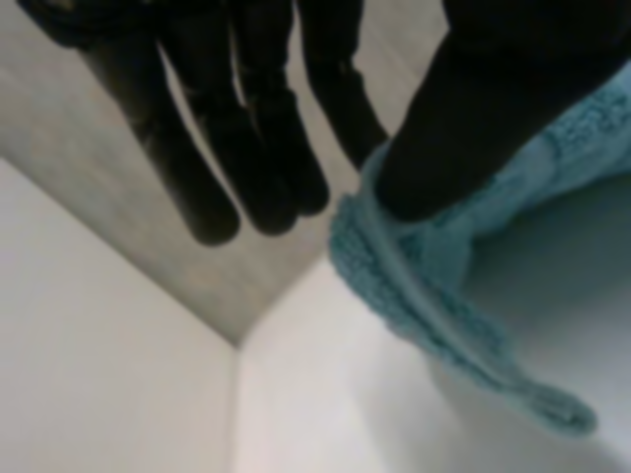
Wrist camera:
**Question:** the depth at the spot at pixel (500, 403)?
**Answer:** 236 mm.

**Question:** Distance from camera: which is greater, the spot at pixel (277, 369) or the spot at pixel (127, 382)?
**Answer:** The spot at pixel (277, 369).

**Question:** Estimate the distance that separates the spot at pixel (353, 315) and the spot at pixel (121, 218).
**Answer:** 431 mm.

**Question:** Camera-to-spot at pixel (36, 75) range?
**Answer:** 580 mm.

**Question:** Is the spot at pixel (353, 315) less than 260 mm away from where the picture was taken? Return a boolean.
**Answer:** False

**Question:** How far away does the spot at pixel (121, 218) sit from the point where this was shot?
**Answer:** 643 mm.

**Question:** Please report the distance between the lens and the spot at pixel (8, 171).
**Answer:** 572 mm.

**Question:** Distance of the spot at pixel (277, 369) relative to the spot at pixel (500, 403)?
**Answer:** 326 mm.

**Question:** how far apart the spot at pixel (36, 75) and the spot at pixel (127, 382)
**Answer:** 483 mm.

